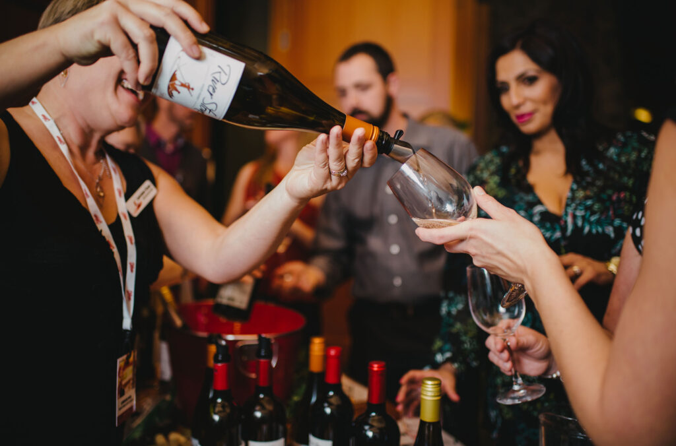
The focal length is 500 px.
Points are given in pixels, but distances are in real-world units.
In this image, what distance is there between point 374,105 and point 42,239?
1868mm

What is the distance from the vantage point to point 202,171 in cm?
294

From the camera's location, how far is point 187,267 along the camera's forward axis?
46.6 inches

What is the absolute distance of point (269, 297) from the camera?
2352mm

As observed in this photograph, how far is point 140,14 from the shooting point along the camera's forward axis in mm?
712

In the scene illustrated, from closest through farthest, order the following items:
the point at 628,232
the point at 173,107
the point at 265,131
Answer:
the point at 628,232 → the point at 173,107 → the point at 265,131

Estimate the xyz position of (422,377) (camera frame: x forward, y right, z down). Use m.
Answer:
(1.23, 0.21, 0.38)

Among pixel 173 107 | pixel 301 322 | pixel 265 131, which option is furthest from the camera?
pixel 265 131

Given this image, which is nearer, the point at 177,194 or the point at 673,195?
the point at 673,195

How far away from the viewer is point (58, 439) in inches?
34.6

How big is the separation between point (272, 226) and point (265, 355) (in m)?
0.26

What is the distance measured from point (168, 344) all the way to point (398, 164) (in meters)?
1.59

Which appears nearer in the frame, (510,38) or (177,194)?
(177,194)

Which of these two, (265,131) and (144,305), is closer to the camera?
(144,305)

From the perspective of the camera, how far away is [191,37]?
0.72m

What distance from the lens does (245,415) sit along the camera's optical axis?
94cm

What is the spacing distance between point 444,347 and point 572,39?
1075 millimetres

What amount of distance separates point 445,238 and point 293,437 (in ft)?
1.79

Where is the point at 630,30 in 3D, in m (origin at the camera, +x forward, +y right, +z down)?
(3.43, 1.99, -1.31)

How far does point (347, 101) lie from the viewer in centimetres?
253

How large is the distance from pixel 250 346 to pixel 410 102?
11.1ft

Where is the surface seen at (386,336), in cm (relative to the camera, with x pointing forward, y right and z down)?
(236, 23, 53)

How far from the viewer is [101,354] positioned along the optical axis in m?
0.93
